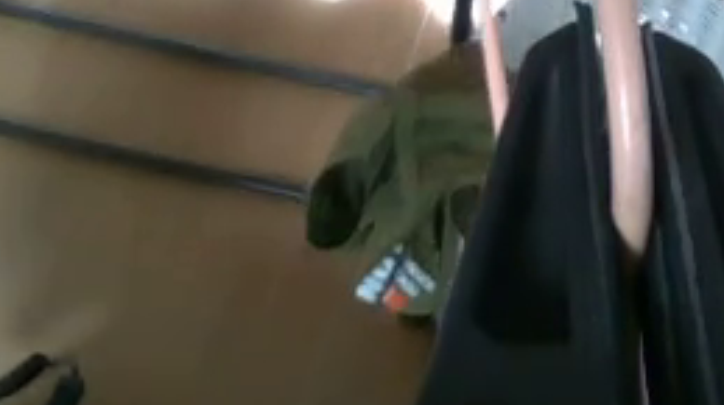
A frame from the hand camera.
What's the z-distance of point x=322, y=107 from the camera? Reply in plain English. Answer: Along the camera's viewing axis, point x=322, y=107 is 4 feet out.
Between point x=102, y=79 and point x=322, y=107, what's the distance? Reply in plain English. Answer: Point x=322, y=107 lies at a distance from point x=102, y=79 of about 1 foot.
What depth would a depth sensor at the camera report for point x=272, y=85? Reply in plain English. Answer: The depth at point x=272, y=85 is 4 feet.
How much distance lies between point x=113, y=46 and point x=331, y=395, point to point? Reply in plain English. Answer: distance from point x=113, y=46 to point x=331, y=395 is roughly 2 feet
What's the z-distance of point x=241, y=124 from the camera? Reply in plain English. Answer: The image puts point x=241, y=124 at a depth of 4 feet.
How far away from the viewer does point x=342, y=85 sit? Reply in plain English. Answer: Along the camera's viewing axis, point x=342, y=85 is 4 feet out.
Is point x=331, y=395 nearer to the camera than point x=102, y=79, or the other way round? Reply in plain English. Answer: Measured from the camera, the closer of point x=102, y=79 and point x=331, y=395 is point x=331, y=395.
